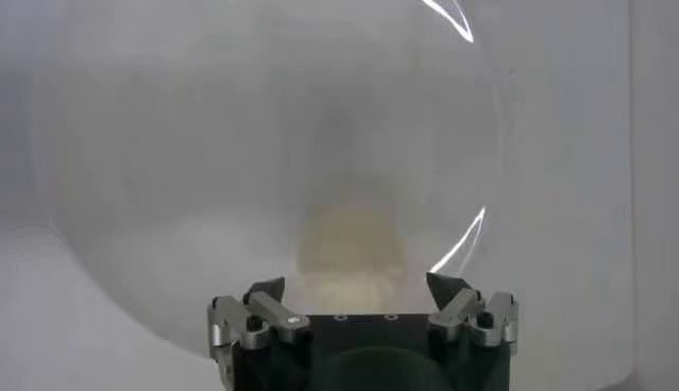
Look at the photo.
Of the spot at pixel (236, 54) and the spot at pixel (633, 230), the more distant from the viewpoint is the spot at pixel (633, 230).
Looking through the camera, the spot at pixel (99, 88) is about twenty-one centimetres away.
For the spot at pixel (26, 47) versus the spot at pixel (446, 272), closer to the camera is the spot at pixel (26, 47).
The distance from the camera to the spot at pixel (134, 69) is twenty-two centimetres.
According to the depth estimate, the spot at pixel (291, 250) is twenty-six centimetres from the camera.
